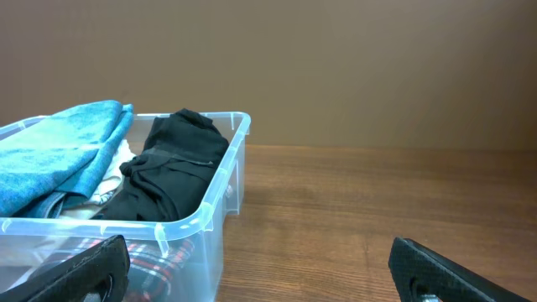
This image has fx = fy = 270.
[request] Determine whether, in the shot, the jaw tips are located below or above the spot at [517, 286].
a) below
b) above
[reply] b
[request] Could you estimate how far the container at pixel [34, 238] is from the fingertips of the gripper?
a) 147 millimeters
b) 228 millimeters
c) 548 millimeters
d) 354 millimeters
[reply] b
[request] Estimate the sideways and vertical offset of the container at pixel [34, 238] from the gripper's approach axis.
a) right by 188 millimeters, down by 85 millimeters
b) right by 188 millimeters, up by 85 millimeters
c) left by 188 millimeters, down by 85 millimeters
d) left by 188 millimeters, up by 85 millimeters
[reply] c
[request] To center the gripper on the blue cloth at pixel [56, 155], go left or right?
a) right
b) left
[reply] b
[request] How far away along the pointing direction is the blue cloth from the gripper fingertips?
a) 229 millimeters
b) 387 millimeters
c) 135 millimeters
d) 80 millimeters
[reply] a
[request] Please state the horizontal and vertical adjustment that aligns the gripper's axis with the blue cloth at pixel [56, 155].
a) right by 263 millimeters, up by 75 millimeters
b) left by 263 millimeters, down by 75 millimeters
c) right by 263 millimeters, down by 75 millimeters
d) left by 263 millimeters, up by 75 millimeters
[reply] b
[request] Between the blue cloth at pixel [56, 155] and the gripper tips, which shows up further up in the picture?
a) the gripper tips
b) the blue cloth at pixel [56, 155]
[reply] b
